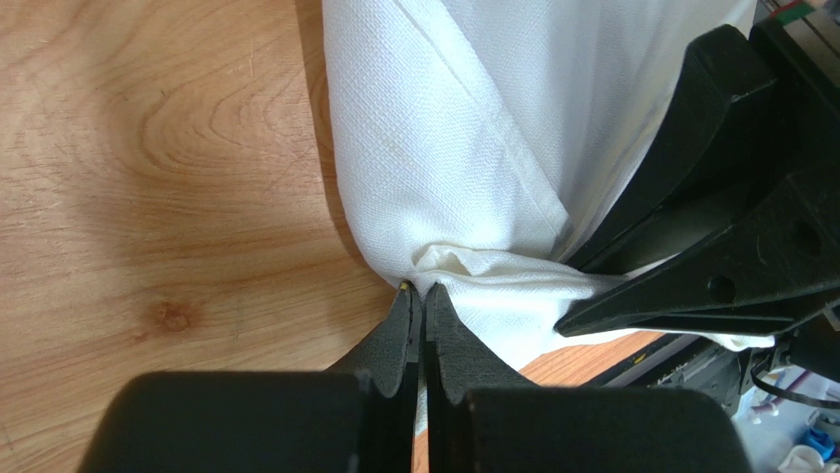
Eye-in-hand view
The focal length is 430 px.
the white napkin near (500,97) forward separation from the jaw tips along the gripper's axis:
5 centimetres
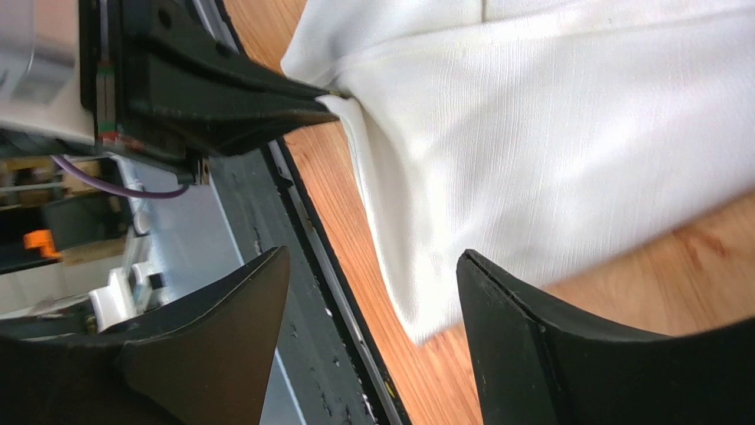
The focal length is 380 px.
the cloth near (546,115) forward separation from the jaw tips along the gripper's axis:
5 centimetres
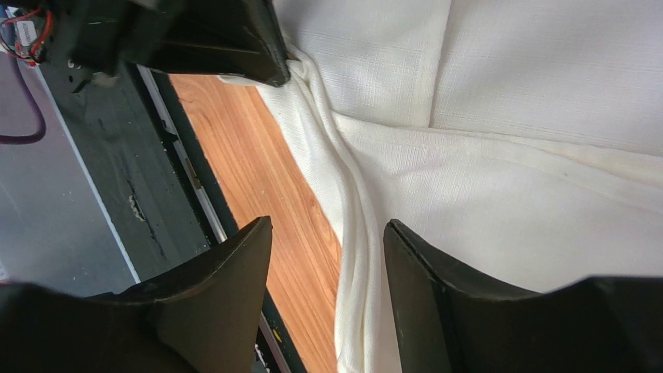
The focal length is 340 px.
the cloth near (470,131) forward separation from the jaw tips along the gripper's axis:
5 centimetres
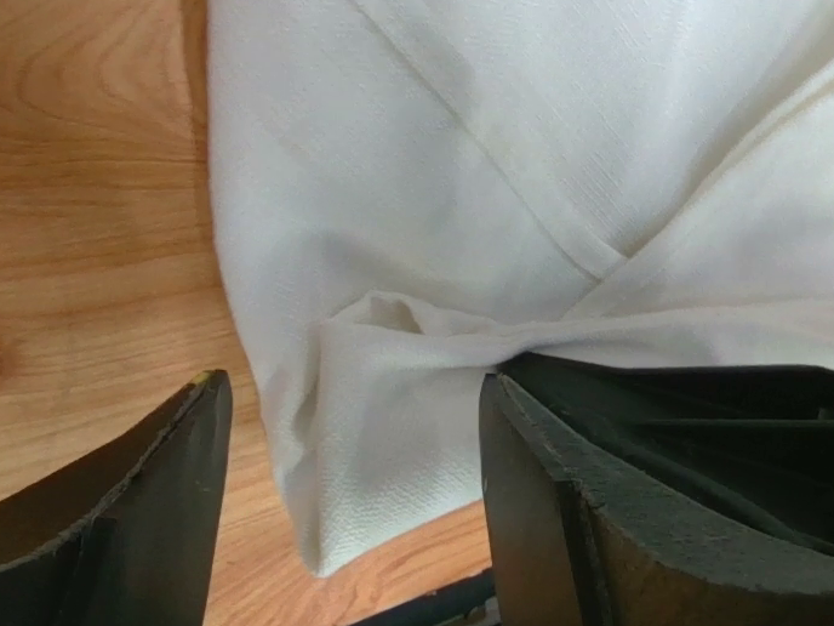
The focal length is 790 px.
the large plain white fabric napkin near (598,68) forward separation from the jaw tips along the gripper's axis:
8 centimetres
